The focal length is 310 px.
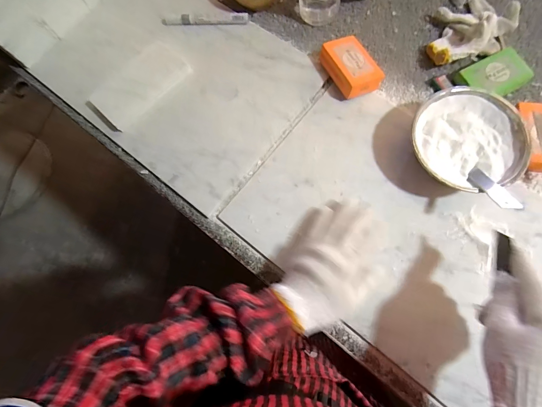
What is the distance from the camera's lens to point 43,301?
128.2cm

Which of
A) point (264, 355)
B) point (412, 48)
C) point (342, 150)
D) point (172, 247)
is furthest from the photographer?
point (172, 247)

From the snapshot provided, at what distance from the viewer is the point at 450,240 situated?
1.368 feet

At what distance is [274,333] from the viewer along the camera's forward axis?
31.8 cm

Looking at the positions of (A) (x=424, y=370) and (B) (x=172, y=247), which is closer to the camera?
(A) (x=424, y=370)

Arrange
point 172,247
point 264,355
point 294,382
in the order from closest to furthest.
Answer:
point 264,355
point 294,382
point 172,247

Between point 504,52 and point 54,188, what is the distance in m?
1.673

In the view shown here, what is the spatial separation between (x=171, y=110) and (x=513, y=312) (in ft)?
1.634

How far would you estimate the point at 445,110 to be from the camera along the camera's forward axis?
428 mm

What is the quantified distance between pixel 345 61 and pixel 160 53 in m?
0.301

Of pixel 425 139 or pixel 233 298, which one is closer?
pixel 233 298

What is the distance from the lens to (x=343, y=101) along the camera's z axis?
483 mm

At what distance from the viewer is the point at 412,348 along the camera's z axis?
386 mm

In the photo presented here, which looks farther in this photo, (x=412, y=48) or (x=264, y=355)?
(x=412, y=48)

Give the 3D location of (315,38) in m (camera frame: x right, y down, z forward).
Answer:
(0.078, -0.286, 0.531)

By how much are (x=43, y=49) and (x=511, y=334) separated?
76.6cm

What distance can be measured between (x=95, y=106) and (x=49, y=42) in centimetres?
16.2

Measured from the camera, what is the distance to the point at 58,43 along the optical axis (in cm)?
54.4

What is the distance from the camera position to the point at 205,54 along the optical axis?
50.4 cm

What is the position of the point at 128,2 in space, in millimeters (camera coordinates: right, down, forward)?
(-260, -366, 565)

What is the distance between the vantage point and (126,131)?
0.489m

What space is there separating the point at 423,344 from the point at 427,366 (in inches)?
0.98

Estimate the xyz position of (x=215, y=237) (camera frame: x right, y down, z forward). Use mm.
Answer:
(-80, 50, 454)
